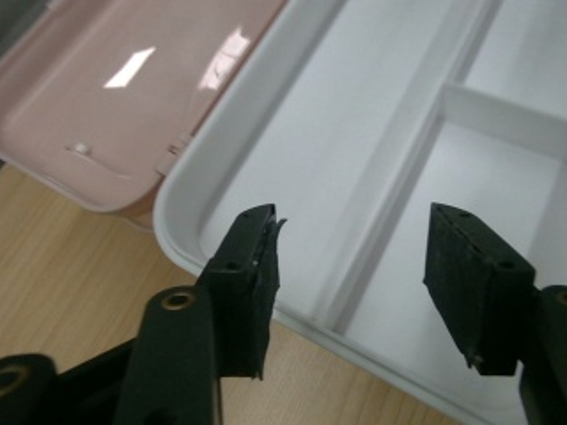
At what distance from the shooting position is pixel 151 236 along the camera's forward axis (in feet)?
0.973

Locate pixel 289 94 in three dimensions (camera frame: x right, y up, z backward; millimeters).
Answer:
(4, 61, -200)

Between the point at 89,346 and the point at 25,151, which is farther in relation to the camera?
the point at 89,346

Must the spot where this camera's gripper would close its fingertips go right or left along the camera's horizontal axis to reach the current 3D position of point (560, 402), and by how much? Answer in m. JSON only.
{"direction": "right", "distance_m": 0.026}

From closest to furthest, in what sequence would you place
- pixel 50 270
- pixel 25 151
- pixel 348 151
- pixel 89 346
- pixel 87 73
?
pixel 348 151 → pixel 25 151 → pixel 87 73 → pixel 89 346 → pixel 50 270

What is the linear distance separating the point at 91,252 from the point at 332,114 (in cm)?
21.7

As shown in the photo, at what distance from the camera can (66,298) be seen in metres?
0.292

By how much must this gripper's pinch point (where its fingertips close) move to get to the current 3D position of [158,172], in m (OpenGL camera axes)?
(-0.080, 0.027, -0.082)

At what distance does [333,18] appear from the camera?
0.210 metres

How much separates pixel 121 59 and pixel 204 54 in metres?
0.056

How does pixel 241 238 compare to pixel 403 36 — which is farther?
pixel 403 36

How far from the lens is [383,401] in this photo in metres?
0.224

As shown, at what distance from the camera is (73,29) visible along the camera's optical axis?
25.2 centimetres

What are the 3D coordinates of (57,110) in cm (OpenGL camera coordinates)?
(-13.4, 6.1, -24.0)

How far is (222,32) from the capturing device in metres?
0.233

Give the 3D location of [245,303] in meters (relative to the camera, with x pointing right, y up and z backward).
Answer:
(-0.007, -0.017, -0.074)

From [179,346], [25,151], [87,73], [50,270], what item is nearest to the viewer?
[179,346]

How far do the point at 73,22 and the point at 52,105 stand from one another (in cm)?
5.6

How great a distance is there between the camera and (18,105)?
0.240 metres

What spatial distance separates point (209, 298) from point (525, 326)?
6.0 centimetres

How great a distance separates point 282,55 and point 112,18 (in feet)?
0.446

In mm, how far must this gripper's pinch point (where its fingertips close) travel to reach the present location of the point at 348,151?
81

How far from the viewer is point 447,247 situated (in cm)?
8.7

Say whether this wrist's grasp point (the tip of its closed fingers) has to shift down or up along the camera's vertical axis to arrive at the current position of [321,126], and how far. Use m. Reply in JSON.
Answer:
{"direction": "up", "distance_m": 0.050}

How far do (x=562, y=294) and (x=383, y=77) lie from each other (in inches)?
6.10

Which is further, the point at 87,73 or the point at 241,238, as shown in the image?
the point at 87,73

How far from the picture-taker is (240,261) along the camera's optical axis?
3.04 inches
